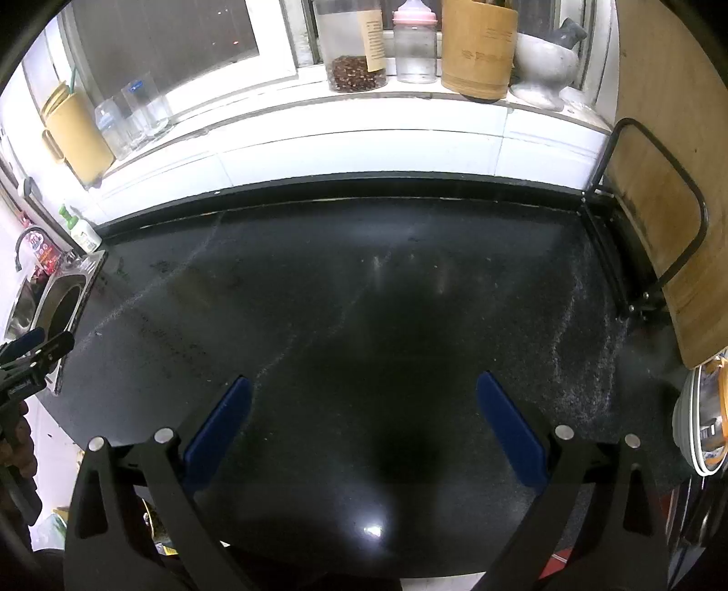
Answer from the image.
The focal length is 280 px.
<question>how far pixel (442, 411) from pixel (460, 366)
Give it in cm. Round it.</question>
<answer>Approximately 5 centimeters</answer>
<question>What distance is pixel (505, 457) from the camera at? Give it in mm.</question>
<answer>Approximately 232 millimeters</answer>
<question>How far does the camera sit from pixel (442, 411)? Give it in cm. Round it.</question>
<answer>Approximately 27 centimeters</answer>
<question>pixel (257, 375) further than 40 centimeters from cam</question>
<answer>No</answer>
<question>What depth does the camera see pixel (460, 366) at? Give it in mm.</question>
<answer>Approximately 289 millimeters</answer>
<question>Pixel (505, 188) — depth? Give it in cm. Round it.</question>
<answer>Approximately 39 centimeters</answer>
